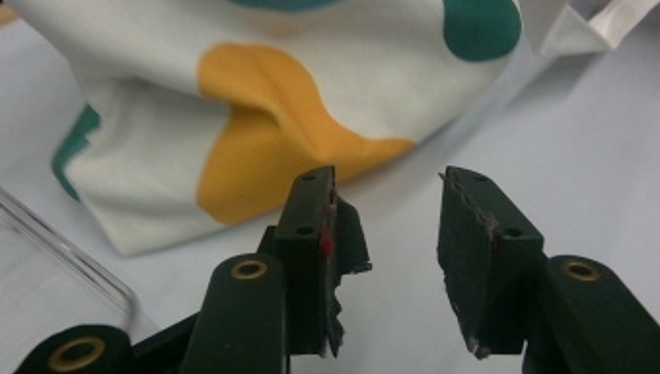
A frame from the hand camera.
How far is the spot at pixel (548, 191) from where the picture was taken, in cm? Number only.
21.4
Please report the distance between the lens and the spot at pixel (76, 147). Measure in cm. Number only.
21.2
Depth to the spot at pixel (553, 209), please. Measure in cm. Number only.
20.8
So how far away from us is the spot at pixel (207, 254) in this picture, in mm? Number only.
204
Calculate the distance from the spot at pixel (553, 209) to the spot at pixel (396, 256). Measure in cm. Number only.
8.5
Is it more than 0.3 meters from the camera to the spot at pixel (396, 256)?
No.
